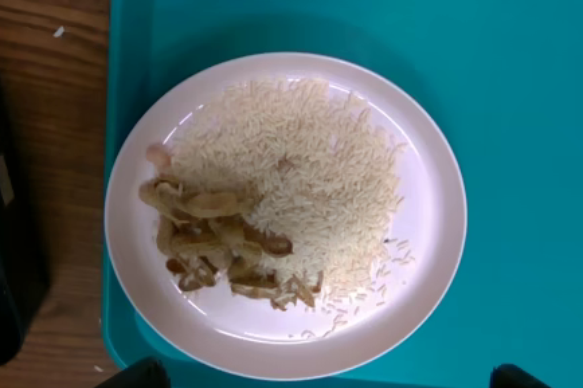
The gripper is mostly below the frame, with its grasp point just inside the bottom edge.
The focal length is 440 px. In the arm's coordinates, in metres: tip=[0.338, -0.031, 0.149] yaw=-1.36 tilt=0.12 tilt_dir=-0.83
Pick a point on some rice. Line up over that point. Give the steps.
Rice: pixel (282, 144)
Going straight down, the gripper lands at: (300, 190)
Error right in the picture ≈ -0.009 m
Error up in the picture ≈ 0.022 m
Picture right, in the arm's axes = (cos(yaw), sin(yaw)) = (cos(-1.36), sin(-1.36)) = (0.209, -0.978)
Picture up, in the arm's axes = (-sin(yaw), cos(yaw)) = (0.978, 0.209)
Move = error right * picture right + error up * picture up = -0.009 * (0.209, -0.978) + 0.022 * (0.978, 0.209) = (0.020, 0.013) m
New position = tip + move = (0.338, -0.031) + (0.020, 0.013) = (0.358, -0.018) m
Distance to move = sqrt(0.020^2 + 0.013^2) = 0.024 m
Already lined up (within 0.02 m)? 0.024 >= 0.02, so no
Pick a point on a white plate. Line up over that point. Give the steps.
White plate: pixel (258, 341)
Going straight down, the gripper lands at: (300, 190)
Error right in the picture ≈ -0.026 m
Error up in the picture ≈ -0.100 m
Picture right, in the arm's axes = (cos(yaw), sin(yaw)) = (cos(-1.36), sin(-1.36)) = (0.209, -0.978)
Picture up, in the arm's axes = (-sin(yaw), cos(yaw)) = (0.978, 0.209)
Move = error right * picture right + error up * picture up = -0.026 * (0.209, -0.978) + (-0.100) * (0.978, 0.209) = (-0.103, 0.005) m
New position = tip + move = (0.338, -0.031) + (-0.103, 0.005) = (0.235, -0.026) m
Distance to move = sqrt((-0.103)^2 + 0.005^2) = 0.103 m
Already lined up (within 0.02 m)? 0.103 >= 0.02, so no
